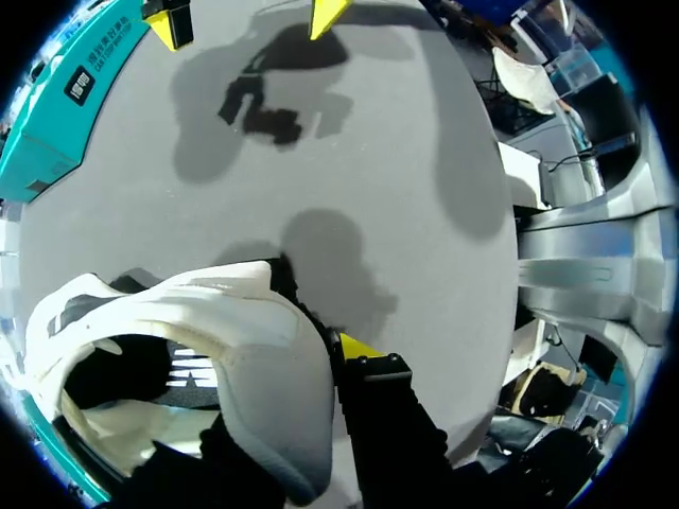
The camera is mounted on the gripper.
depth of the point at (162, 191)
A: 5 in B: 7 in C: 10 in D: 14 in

B

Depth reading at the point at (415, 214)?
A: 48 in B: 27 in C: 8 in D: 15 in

C

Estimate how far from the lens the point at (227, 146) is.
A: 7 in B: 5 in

A

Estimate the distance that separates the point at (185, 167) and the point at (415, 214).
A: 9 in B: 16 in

A

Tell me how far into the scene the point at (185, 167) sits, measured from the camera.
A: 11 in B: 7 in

B

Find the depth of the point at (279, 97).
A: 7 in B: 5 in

A

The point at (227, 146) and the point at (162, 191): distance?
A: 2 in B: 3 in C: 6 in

B

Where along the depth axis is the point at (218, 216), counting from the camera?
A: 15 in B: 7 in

B

